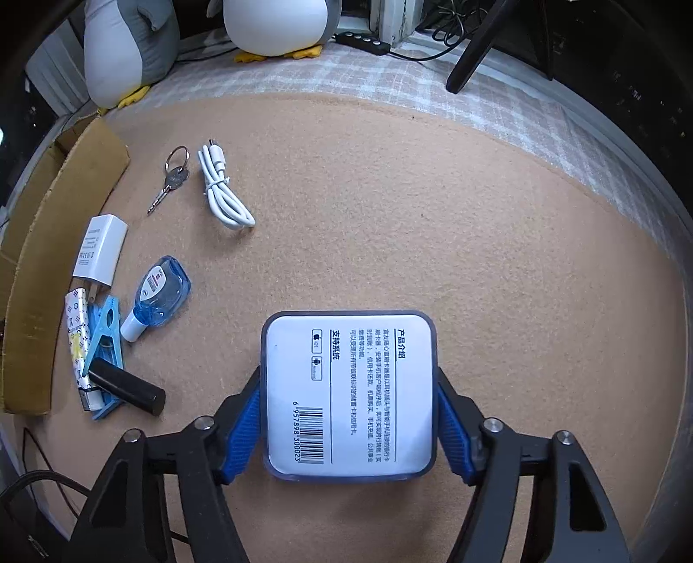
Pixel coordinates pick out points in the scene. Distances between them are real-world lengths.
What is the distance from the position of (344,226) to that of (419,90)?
0.164 m

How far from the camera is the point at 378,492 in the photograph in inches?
4.24

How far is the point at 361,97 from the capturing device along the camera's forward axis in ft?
0.564

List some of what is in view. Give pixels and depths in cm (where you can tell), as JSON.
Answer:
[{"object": "coiled white cable", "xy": [223, 191]}, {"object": "square white box", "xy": [348, 394], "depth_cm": 9.5}]

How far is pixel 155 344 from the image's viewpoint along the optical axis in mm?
124

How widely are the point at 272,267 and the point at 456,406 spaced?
10.7 cm

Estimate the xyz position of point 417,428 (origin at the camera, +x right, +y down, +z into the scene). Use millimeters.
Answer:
(26, 48, 91)

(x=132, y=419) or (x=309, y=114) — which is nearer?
(x=132, y=419)

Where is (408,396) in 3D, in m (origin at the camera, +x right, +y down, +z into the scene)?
(0.023, 0.036, 0.094)

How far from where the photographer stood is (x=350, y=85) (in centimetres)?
17.6

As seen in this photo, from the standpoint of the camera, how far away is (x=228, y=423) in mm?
74

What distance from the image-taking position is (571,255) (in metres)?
0.137

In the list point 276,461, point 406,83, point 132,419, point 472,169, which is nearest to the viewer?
point 276,461

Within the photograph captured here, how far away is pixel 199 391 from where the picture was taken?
119mm

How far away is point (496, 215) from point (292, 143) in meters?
0.141

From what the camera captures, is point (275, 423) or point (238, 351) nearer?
point (275, 423)

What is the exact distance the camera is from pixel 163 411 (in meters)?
0.116

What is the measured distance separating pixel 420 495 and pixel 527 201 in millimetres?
194
